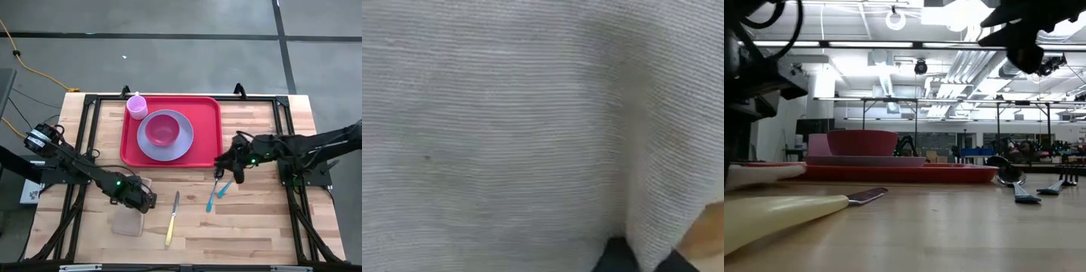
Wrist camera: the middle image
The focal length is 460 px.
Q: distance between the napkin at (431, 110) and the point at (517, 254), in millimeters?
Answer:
~37mm
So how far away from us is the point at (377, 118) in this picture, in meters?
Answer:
~0.092m
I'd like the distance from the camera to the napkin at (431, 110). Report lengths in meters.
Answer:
~0.092m
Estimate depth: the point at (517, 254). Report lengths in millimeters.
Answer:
~104mm
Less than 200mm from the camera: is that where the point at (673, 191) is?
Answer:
yes
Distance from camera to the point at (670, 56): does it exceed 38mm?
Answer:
yes
